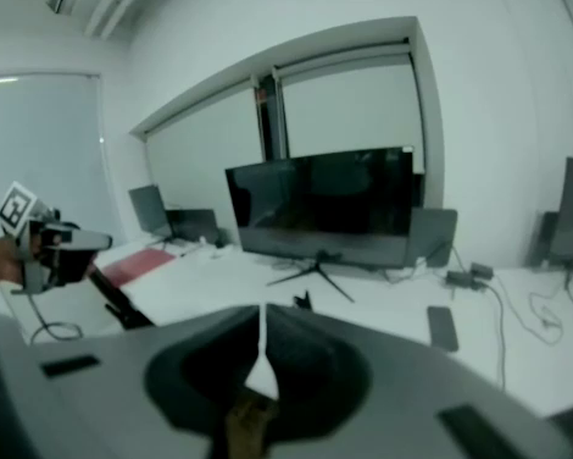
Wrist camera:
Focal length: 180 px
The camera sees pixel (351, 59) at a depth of 68.7cm.
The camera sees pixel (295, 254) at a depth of 67.6cm.
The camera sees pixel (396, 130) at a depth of 75.0cm.
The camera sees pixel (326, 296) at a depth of 62.4cm.
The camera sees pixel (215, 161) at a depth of 112.1cm.
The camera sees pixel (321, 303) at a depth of 59.2cm.
